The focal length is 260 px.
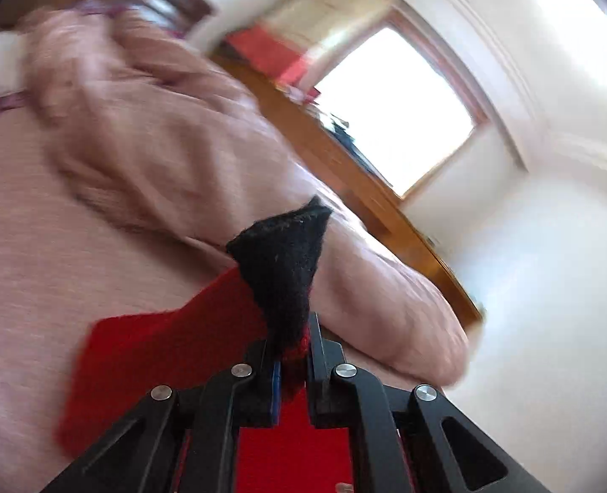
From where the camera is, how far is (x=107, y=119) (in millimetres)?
240

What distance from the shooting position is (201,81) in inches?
18.08

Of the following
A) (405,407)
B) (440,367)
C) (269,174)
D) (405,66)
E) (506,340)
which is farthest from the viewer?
(405,66)

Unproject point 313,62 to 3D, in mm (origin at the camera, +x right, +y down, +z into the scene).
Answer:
(101, -1581, 1820)

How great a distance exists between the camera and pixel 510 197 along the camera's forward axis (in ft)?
6.884

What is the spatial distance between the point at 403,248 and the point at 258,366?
2.291 meters

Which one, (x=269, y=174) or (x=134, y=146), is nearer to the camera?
(x=134, y=146)

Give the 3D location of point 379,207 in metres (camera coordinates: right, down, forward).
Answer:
(0.639, -0.328, 2.091)

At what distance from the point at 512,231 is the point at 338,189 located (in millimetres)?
1758

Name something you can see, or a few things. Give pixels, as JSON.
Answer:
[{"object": "black-edged sleeve cuff", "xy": [286, 266]}]

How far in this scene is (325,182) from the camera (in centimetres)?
200.4

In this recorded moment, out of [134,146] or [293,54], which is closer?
[134,146]

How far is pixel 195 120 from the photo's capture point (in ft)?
1.006

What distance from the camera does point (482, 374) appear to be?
1379 millimetres

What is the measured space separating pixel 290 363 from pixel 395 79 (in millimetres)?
2756

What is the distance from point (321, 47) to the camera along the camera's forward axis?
1.674m

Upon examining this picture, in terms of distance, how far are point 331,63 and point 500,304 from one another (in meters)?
2.552

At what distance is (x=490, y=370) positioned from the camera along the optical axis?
1346mm
